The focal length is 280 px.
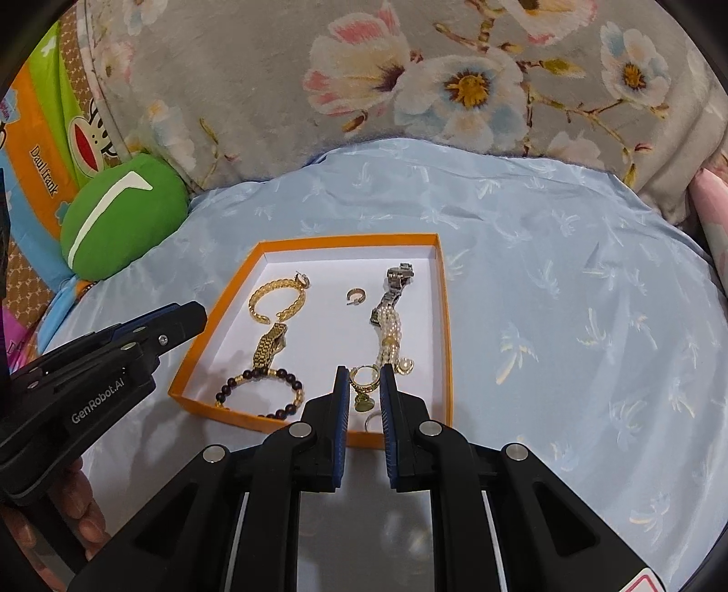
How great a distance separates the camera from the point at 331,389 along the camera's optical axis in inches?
8.04

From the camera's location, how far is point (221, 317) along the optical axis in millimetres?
250

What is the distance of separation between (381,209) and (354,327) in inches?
7.86

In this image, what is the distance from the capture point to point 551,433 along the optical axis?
149 mm

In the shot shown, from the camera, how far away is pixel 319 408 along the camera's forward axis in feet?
0.297

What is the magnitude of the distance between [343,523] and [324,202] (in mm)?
400

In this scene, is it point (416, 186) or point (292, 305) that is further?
point (416, 186)

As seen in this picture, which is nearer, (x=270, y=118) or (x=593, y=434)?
(x=593, y=434)

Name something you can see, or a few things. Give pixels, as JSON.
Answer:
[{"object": "pearl strand", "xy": [391, 342]}, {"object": "gold hoop earring", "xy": [364, 380]}]

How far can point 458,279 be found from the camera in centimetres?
27.0

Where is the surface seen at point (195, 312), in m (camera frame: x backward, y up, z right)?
(-0.137, -0.003, -0.095)

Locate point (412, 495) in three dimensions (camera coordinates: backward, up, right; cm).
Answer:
(-14.1, -11.4, 2.8)

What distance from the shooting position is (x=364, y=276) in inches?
11.47

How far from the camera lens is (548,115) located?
30.6 centimetres

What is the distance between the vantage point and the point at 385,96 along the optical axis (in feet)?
1.170

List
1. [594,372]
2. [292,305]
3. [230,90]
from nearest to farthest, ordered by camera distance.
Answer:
[594,372] < [292,305] < [230,90]

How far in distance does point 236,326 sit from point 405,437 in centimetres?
23.5

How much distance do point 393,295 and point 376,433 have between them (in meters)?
0.138
